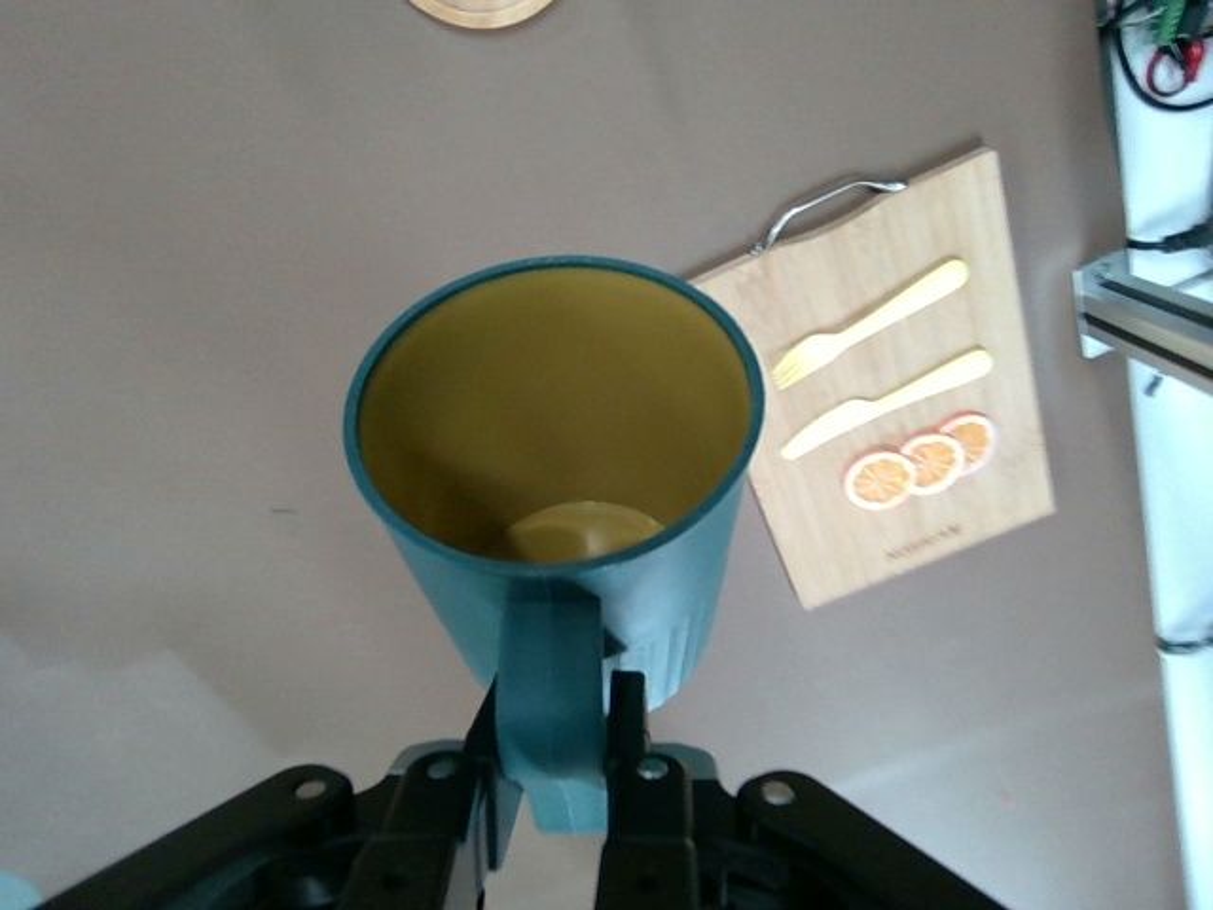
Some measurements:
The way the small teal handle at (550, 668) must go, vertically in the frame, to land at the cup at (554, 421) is up.
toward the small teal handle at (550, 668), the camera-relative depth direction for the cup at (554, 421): closer
